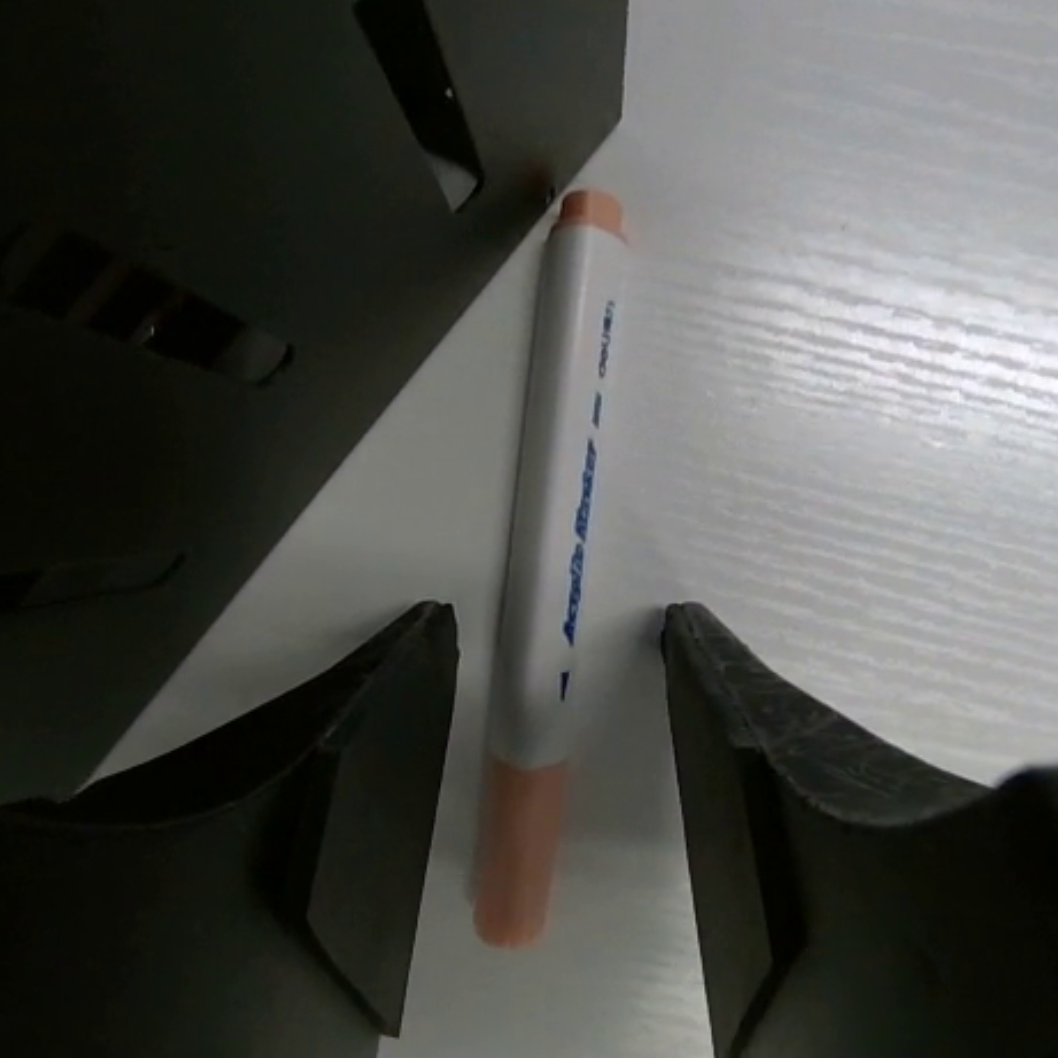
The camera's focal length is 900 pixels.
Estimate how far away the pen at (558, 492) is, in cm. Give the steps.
Real size ≈ 12.6 cm
Endpoints: (504, 946), (594, 192)
Size in the image = sqrt((594 - 504)^2 + (946 - 192)^2) = 759 px
Depth = focal length * real size / size in the image = 900 * 12.6 / 759 = 14.9 cm
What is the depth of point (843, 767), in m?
0.079
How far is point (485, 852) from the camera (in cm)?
15.0
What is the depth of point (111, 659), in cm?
12.0
